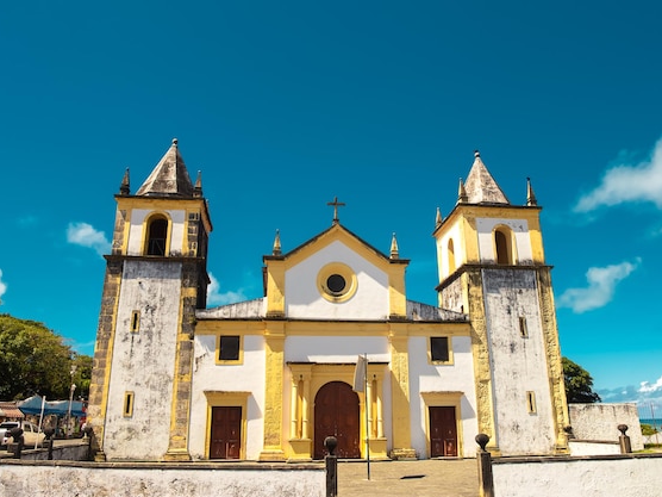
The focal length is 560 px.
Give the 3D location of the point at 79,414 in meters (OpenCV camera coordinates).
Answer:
(-16.07, 10.57, 35.44)

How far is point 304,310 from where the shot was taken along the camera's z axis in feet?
75.5

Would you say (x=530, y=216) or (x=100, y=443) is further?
(x=530, y=216)

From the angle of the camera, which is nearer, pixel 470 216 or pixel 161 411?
pixel 161 411

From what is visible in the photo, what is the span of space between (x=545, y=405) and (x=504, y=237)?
25.6 ft

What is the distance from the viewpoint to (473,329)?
2342cm

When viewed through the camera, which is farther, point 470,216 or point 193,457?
point 470,216

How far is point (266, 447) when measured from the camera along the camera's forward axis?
68.6 feet

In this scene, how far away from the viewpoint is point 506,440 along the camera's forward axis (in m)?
22.2

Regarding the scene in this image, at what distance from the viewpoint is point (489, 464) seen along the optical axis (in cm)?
1147

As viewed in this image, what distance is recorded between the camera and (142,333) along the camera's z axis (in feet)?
72.5

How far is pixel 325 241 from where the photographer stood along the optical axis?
24.0m

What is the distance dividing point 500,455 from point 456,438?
1.80 meters

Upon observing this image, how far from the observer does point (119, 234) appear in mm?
23532

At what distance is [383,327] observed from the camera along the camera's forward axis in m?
22.9

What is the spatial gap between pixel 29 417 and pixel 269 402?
1066 inches

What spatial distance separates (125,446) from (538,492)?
15343mm

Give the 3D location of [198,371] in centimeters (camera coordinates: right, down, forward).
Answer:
(-520, 481, 2177)

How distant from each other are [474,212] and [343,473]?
13549 millimetres

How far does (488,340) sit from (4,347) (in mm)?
36597

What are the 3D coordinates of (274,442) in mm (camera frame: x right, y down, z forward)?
(-2137, 7346, 20999)
